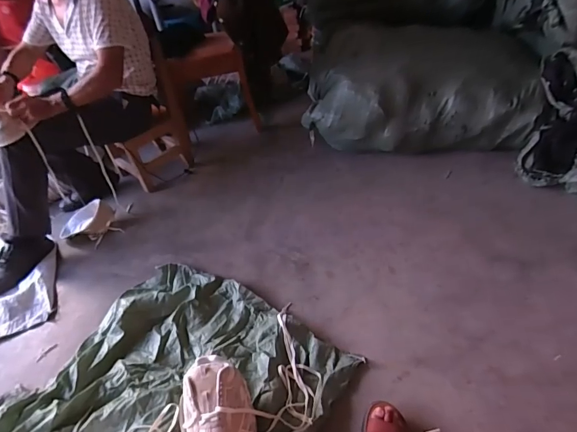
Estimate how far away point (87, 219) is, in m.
1.492
